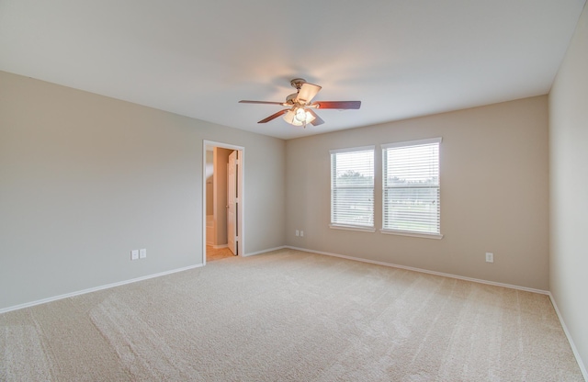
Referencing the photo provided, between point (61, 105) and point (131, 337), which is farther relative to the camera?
point (61, 105)

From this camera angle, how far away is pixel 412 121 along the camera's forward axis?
14.4 feet

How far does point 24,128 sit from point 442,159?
5.43 metres

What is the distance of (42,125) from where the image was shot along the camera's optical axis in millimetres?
3059

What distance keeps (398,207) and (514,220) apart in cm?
154

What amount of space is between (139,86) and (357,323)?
11.9 feet

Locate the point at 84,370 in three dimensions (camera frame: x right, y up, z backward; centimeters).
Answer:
(-150, -129, -189)

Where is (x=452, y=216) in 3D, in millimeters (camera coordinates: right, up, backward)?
(2406, -384, -4004)

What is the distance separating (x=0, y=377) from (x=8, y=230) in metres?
1.70

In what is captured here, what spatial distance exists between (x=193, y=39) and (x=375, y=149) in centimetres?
352

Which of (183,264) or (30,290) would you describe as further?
(183,264)

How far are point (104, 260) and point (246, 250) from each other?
8.02 feet

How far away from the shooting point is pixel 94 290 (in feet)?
11.1

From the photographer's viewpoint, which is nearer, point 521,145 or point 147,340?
point 147,340

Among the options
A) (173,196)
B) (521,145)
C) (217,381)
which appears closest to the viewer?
(217,381)

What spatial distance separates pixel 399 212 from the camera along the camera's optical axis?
4539 millimetres

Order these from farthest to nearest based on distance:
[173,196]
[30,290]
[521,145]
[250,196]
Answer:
[250,196]
[173,196]
[521,145]
[30,290]

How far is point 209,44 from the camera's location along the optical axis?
90.4 inches

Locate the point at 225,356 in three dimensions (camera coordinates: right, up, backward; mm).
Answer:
(-535, -1295, -2061)

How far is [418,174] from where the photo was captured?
4.35 m

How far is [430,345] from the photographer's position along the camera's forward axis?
221 centimetres

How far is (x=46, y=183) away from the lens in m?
3.07

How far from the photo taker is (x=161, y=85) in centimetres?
317
